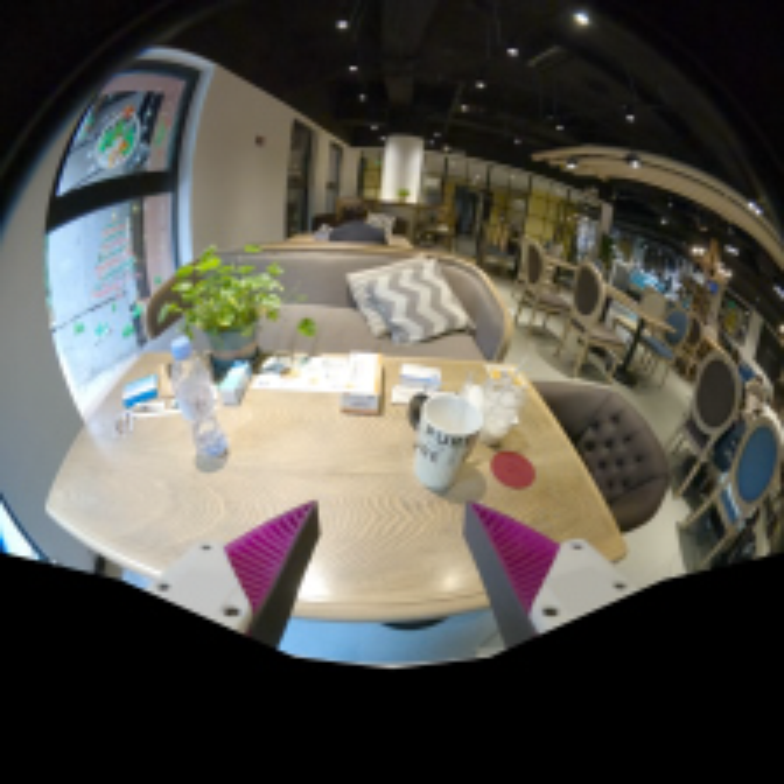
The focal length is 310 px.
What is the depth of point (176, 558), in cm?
29.7
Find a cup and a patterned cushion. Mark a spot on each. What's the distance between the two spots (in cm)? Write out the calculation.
Cup: at (439, 435), depth ≈ 40.6 cm
Patterned cushion: at (358, 281), depth ≈ 147.7 cm
Difference across the image ≈ 65.6 cm
Depth difference = 147.7 - 40.6 = 107.1 cm
Straight-line distance = √(difference across the image² + depth difference²) = √(65.6² + 107.1²) = 125.6 cm
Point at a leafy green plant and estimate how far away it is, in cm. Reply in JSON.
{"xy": [215, 295], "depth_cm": 56.6}
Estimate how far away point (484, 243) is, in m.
5.64
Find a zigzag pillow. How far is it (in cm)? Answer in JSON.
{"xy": [414, 302], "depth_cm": 136.7}
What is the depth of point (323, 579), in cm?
33.1
